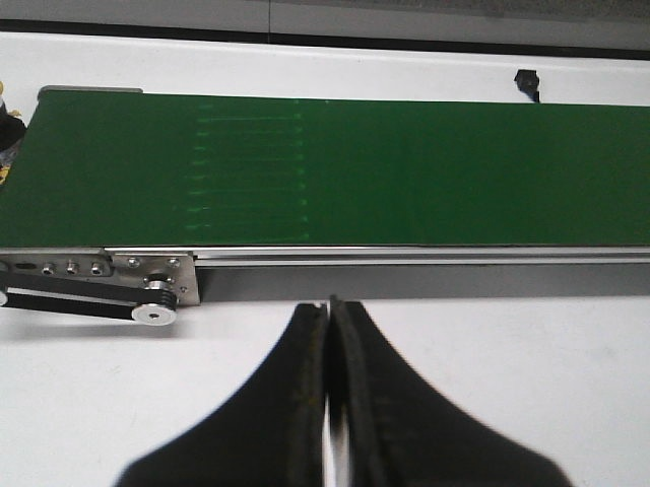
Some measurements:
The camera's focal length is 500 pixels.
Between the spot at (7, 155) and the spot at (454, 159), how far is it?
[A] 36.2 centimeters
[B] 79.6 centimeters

[A] 36.2 centimeters

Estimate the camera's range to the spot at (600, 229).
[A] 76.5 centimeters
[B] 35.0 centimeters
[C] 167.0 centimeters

[B] 35.0 centimeters

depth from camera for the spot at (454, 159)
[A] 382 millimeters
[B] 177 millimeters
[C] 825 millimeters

[A] 382 millimeters

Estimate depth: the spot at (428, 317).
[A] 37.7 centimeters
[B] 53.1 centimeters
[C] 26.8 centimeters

[A] 37.7 centimeters

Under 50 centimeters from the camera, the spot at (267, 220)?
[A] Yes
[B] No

[A] Yes

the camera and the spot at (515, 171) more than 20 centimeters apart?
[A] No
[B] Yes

[B] Yes

